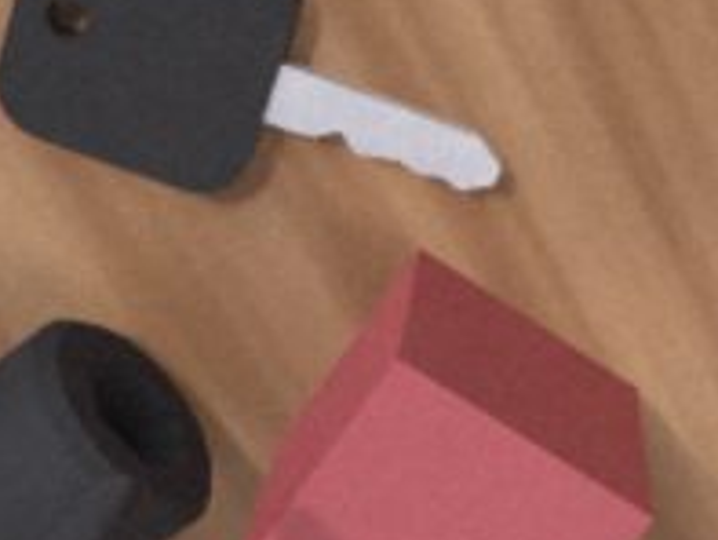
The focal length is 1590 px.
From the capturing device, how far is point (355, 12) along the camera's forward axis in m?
0.16

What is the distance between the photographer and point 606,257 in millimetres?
166

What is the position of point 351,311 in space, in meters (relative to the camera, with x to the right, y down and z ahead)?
(-0.001, 0.005, 0.172)

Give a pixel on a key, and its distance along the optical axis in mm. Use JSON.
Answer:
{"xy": [187, 52], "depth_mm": 160}

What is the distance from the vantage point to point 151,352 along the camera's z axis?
0.18m

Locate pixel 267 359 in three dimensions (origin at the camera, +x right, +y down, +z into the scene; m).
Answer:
(-0.010, 0.010, 0.175)

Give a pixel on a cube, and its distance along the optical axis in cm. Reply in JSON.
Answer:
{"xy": [450, 490], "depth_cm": 14.6}

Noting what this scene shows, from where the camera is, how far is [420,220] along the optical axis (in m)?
0.17

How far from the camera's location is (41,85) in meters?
0.16

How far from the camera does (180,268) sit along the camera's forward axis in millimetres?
172

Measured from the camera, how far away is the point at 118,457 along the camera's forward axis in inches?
6.15

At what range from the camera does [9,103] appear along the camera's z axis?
16.4 cm
